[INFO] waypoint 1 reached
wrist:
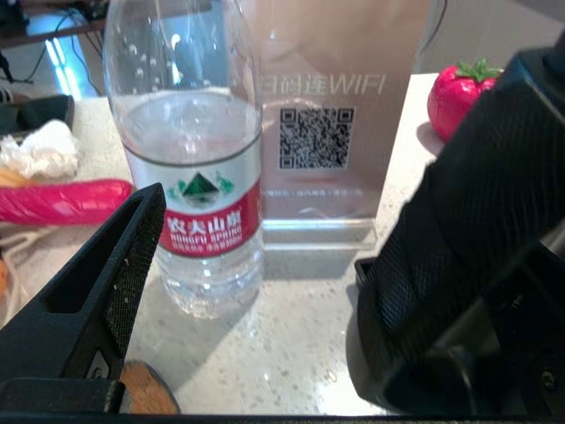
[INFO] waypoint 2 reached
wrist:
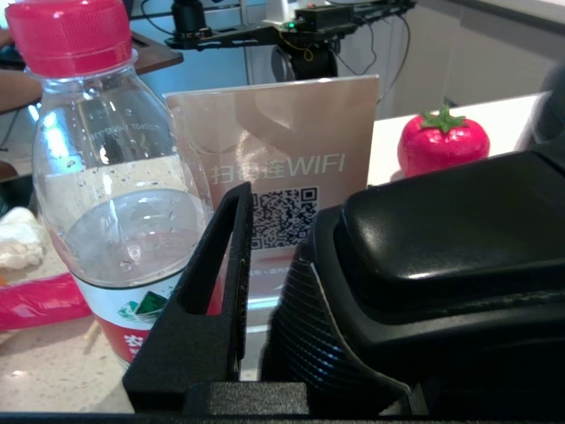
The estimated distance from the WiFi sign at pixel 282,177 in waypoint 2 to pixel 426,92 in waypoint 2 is 153.9 cm.
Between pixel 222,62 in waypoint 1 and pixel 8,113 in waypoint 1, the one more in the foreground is pixel 222,62 in waypoint 1.
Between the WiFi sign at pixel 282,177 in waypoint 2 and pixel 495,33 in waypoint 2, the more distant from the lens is pixel 495,33 in waypoint 2.
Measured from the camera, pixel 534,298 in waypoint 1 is 8.3 cm away.
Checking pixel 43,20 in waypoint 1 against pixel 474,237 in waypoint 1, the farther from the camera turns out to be pixel 43,20 in waypoint 1.
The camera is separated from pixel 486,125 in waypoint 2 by 48.1 cm.
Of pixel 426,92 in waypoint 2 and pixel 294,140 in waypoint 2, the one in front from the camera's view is pixel 294,140 in waypoint 2.
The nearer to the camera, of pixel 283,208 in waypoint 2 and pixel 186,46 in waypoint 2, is pixel 283,208 in waypoint 2.
